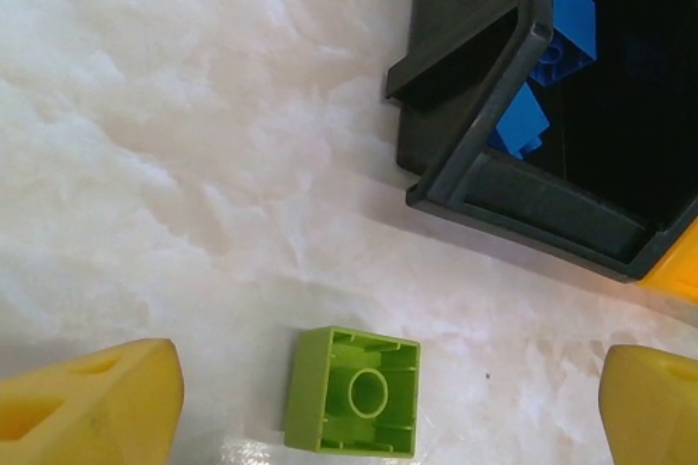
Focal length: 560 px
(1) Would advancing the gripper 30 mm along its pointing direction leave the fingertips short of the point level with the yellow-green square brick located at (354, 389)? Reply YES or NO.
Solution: YES
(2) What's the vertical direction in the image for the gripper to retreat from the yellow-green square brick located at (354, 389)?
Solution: up
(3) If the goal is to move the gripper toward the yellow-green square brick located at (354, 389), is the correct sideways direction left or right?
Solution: left
